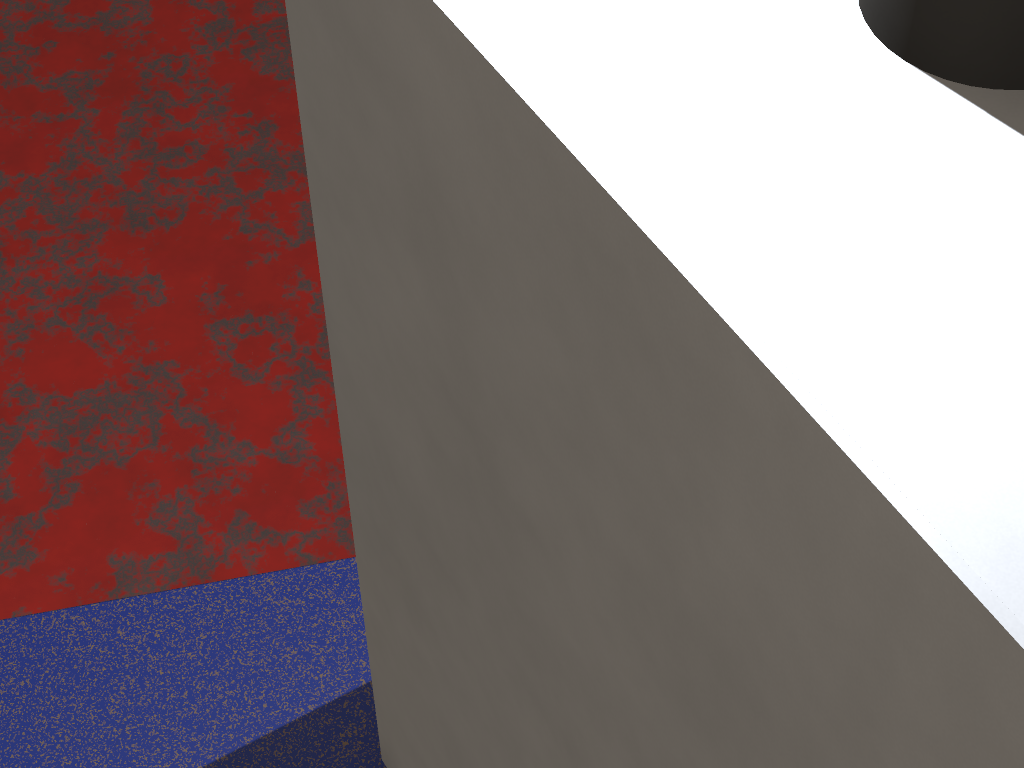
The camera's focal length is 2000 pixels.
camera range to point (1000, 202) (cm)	51.2
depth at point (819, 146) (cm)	52.6
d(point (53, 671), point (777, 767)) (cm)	64.0
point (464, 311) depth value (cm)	65.5
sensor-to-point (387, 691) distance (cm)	99.9
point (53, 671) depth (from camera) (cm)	112.2
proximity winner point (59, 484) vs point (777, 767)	point (777, 767)
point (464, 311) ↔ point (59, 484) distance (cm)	144.2
